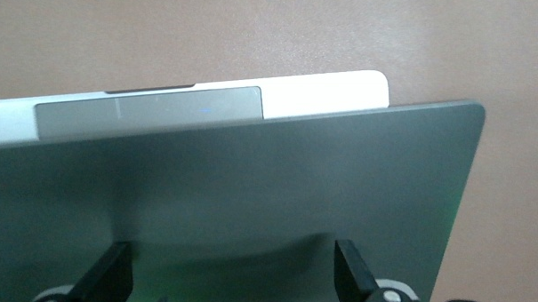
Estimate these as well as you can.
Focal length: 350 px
Operator check: the trackpad at pixel (147, 111) left or right of TCP? Reply in plain English.
My answer: left.
I need to line up with the lid at pixel (253, 178). How far sideways? Reply in plain English.
Something like 0.01 m right.
In its own camera frame, must the tool tip rise or drop to point straight at the trackpad at pixel (147, 111)? Reply in plain English.
Needs to go up.
What distance along the pointing axis separates the jaws from the trackpad at pixel (147, 111)? Reply in plain English.
I'd say 0.05 m.
